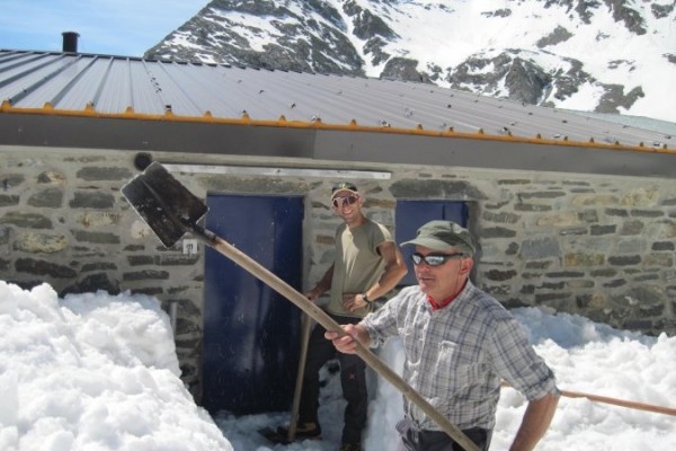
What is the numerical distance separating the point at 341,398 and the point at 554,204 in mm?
2646

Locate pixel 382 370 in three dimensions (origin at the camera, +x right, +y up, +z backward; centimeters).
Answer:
(19, -62, -267)

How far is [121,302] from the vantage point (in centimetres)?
431

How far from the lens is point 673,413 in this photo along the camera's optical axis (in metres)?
3.87

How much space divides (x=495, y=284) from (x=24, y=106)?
4.08 meters

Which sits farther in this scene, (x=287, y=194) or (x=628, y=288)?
(x=628, y=288)

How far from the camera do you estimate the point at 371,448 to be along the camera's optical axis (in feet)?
14.3

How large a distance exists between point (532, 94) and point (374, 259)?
2830 inches

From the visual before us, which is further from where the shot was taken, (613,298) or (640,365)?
(613,298)

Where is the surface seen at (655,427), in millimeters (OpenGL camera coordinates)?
(1956, -1247, -3873)

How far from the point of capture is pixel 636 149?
5684 mm

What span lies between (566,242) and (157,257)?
370cm

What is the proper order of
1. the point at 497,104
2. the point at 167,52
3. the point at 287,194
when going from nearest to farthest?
1. the point at 287,194
2. the point at 497,104
3. the point at 167,52

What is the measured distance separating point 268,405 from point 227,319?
0.89m

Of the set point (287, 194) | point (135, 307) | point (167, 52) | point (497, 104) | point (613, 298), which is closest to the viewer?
point (135, 307)

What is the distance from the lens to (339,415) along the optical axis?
5207 millimetres

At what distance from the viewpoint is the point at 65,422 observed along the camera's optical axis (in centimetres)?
238

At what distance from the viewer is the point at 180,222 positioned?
9.94ft

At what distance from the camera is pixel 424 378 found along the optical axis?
8.61 feet

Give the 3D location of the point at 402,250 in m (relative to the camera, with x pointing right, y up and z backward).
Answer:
(0.59, -0.23, -5.75)

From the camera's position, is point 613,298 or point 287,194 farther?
point 613,298

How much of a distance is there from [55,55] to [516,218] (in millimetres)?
6397

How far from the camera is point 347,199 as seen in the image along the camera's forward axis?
4.34 m
